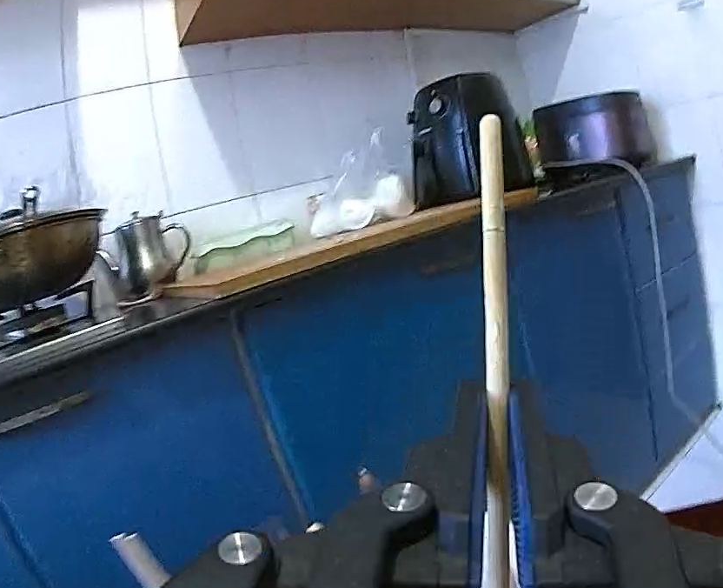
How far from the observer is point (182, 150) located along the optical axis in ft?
3.611

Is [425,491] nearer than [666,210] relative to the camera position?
Yes

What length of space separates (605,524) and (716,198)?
146.5 centimetres

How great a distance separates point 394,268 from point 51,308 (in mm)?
559

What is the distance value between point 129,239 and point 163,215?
141 millimetres

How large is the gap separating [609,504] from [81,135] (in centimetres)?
117.2

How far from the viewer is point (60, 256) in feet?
2.264

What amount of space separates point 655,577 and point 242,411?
0.638 metres

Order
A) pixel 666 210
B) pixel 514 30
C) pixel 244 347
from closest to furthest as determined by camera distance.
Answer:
pixel 244 347, pixel 666 210, pixel 514 30

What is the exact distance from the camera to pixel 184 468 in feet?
2.022

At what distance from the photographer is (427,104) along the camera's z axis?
3.662ft

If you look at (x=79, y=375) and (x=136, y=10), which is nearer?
(x=79, y=375)

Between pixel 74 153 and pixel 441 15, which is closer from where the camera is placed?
pixel 74 153

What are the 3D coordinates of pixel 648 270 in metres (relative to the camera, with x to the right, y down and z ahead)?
(0.665, -0.049, 1.114)

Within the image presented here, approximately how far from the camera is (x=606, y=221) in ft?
3.372

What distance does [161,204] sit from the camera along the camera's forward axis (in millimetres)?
1081

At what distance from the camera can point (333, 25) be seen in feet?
4.028

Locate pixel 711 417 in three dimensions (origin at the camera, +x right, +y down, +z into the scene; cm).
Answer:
(100.9, 39.3, 130.1)

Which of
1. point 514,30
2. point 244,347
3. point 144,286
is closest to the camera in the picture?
point 244,347

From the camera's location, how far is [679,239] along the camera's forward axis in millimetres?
1202

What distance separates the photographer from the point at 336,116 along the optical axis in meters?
1.283

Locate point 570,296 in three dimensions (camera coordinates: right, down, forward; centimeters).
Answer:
(39.9, 0.7, 96.8)

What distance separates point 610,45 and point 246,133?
1055 mm
